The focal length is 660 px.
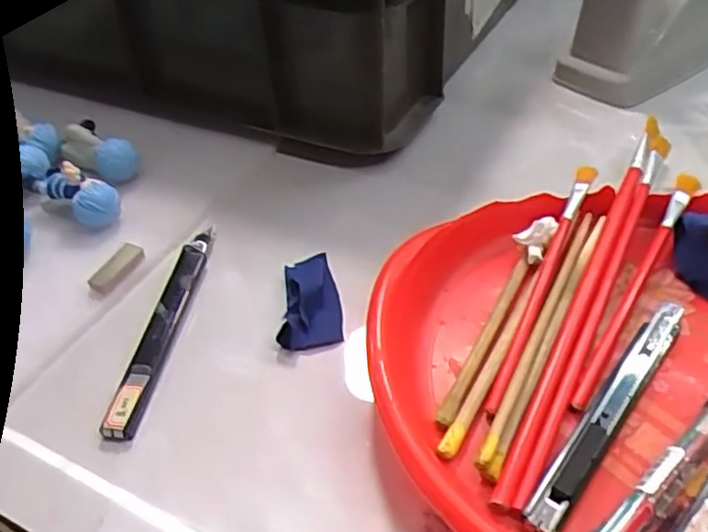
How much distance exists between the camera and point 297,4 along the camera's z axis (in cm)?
38.0

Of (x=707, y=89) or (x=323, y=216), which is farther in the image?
(x=707, y=89)

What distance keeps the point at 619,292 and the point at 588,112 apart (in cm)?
20.5

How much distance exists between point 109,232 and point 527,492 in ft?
0.924

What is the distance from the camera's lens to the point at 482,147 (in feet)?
1.555

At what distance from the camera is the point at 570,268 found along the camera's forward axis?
33.9cm

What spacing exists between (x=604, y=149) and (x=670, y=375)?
202mm

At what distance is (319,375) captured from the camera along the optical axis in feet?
1.043

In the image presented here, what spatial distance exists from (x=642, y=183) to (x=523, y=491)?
198 millimetres

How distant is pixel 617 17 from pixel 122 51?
0.361 metres

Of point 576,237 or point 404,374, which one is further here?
point 576,237

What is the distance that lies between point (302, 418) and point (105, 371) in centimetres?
10.4

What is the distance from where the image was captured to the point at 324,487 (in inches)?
10.93

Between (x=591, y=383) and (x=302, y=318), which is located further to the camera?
(x=302, y=318)

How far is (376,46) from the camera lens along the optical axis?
0.368 meters

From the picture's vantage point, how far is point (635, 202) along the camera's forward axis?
0.357 meters

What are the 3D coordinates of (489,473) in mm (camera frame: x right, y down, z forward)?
(54, 82, 261)

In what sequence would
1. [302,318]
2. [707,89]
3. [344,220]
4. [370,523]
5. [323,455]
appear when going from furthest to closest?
[707,89], [344,220], [302,318], [323,455], [370,523]

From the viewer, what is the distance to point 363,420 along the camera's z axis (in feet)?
0.976

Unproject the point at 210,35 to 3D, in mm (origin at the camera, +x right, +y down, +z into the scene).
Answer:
(-96, -154, 438)

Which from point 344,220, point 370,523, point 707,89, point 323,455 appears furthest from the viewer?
point 707,89

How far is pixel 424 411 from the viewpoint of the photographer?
28.7 cm

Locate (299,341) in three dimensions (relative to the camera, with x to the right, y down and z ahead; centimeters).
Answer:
(-2.7, 3.8, 32.7)
